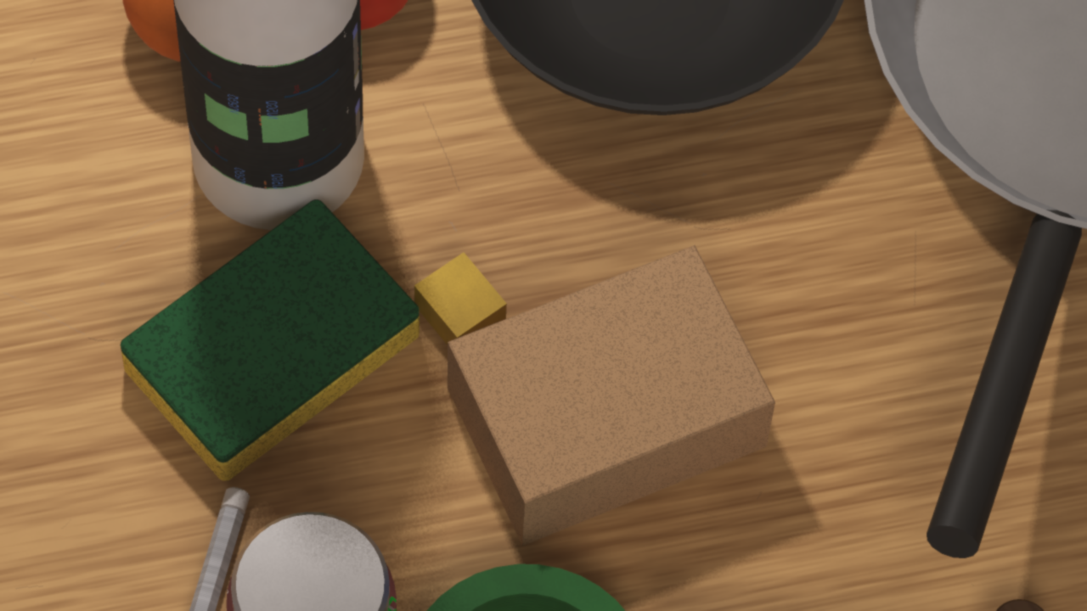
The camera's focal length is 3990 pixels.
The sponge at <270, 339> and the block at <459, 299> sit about 8 cm from each other.
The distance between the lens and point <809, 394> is 172 cm.
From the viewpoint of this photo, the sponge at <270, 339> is 169 cm away.
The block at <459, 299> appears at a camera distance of 171 cm.
